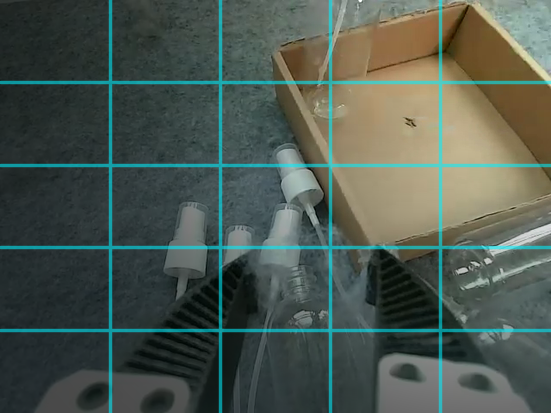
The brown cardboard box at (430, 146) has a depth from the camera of 26.4 cm.
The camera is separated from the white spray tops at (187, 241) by 21.4 cm.
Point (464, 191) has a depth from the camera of 24.7 cm.
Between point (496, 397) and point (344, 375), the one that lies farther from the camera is point (344, 375).
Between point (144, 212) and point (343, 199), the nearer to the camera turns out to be point (343, 199).
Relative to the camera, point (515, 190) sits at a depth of 24.7 cm.
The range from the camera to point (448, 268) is 22.4 cm.
